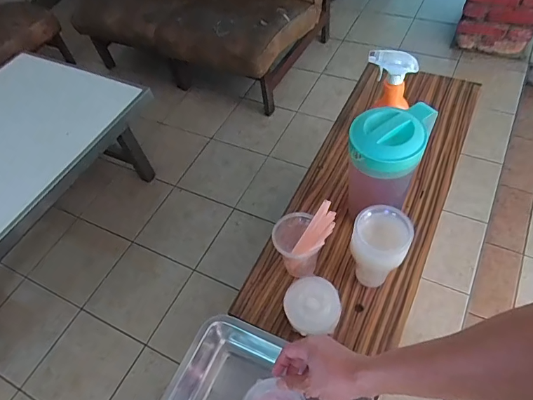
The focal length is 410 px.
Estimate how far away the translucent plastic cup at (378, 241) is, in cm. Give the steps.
Edges: (377, 205), (377, 287)
Real size ≈ 13.9 cm
Size in the image = 287 - 205 = 82 px
Distance from the camera = focal length × real size / size in the image = 410 × 13.9 / 82 = 69.5 cm
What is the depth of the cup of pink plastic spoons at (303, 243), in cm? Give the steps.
Edges: (328, 200), (294, 277)
Real size ≈ 14.7 cm
Size in the image = √((328 - 294)² + (277 - 200)²) = 84 px
Distance from the camera = focal length × real size / size in the image = 410 × 14.7 / 84 = 71.8 cm
